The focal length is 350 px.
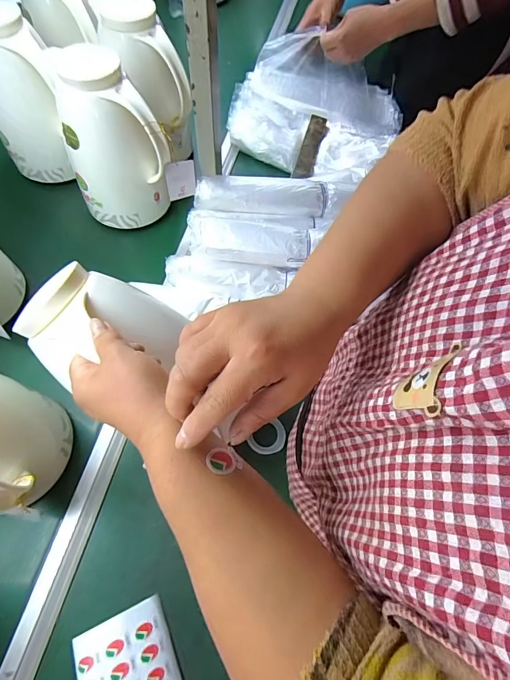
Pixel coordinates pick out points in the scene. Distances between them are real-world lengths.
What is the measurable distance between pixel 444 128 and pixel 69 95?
0.496 m

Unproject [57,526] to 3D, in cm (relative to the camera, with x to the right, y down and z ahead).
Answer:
(-26.7, 25.2, 47.8)

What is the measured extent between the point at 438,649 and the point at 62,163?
0.851 meters

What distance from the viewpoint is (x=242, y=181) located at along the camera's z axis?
0.601m

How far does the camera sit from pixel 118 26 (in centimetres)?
56.4

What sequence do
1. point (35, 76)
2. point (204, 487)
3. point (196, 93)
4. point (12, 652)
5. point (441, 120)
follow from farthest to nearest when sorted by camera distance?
point (35, 76)
point (196, 93)
point (12, 652)
point (441, 120)
point (204, 487)

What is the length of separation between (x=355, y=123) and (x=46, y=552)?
1011 millimetres

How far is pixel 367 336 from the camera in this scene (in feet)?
1.049

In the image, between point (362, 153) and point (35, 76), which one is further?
point (362, 153)

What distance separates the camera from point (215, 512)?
226mm

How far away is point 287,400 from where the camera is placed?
9.24 inches

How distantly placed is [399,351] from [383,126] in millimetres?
819

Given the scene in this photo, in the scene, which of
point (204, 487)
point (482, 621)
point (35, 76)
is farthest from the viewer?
point (35, 76)

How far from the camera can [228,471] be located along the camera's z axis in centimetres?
24.2

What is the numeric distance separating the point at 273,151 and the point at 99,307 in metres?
0.606

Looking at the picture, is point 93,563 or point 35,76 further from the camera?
point 35,76

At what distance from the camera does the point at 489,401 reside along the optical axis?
6.18 inches

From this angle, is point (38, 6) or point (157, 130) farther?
point (38, 6)

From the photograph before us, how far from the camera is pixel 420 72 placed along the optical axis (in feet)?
3.057

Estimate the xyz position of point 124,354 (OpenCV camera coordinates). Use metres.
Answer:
(-0.096, 0.011, 0.261)

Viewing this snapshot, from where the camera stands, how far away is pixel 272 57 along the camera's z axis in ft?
2.711

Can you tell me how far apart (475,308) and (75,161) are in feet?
2.043

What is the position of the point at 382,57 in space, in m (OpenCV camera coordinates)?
(0.305, -0.675, 0.850)
